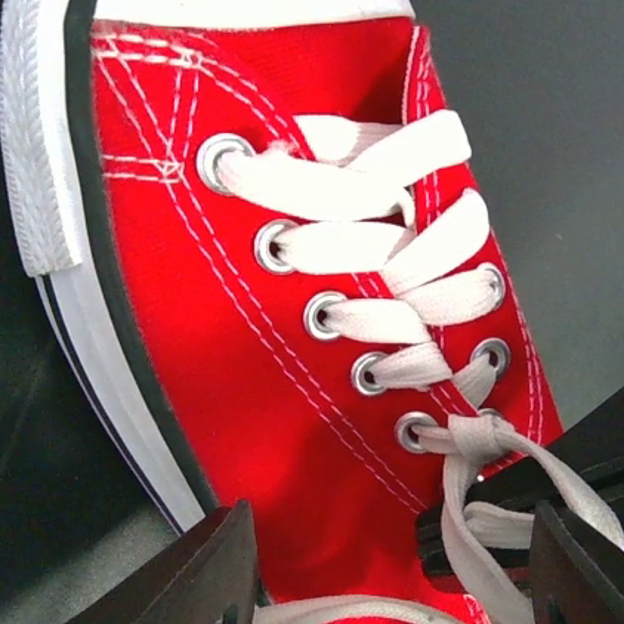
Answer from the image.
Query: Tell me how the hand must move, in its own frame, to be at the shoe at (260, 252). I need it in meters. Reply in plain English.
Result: Travel 0.024 meters left, 0.041 meters up and 0.027 meters forward.
